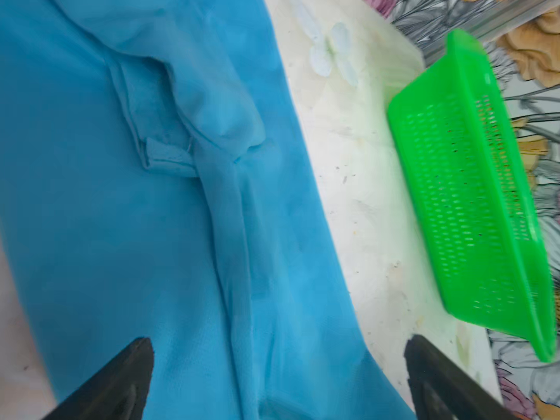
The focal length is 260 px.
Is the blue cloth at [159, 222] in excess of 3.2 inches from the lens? Yep
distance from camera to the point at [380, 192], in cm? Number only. 30.5
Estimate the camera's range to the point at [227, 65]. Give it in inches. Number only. 6.7
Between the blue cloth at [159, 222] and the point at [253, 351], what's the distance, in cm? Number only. 8.7
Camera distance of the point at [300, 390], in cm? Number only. 17.0
